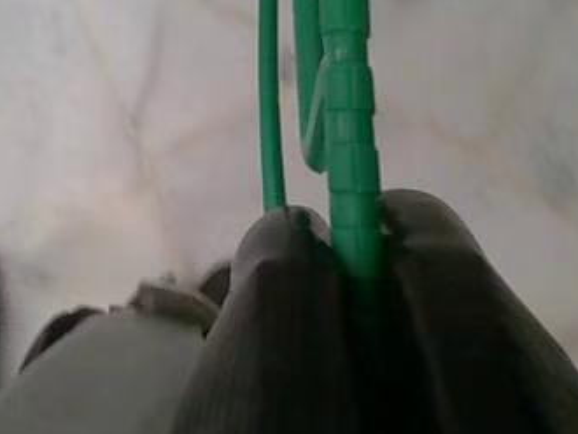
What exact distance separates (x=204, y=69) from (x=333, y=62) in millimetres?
592

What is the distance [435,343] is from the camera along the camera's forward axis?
6.4 cm

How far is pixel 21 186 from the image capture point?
666 millimetres

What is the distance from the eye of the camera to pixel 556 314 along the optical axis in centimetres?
64.9

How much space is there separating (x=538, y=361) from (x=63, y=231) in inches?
25.34

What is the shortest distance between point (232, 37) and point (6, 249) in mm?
295

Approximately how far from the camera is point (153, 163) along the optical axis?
656 millimetres

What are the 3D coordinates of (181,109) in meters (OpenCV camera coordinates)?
(-0.100, -0.100, 0.654)

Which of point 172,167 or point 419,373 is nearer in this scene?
point 419,373

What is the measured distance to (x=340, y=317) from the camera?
68mm

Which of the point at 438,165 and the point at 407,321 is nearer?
the point at 407,321

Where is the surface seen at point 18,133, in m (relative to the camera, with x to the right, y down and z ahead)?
(-0.261, -0.080, 0.666)

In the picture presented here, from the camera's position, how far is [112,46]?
65.9 centimetres

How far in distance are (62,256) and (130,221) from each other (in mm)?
75

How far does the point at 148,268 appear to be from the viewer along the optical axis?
2.158 ft

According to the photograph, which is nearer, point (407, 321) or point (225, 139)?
point (407, 321)

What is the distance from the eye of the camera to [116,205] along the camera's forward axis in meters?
0.66

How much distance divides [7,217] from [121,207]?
11.4cm

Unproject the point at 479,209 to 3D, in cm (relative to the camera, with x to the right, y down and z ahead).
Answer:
(16.8, -0.7, 64.7)

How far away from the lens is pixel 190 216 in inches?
25.74

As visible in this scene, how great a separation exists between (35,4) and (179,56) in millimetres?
154
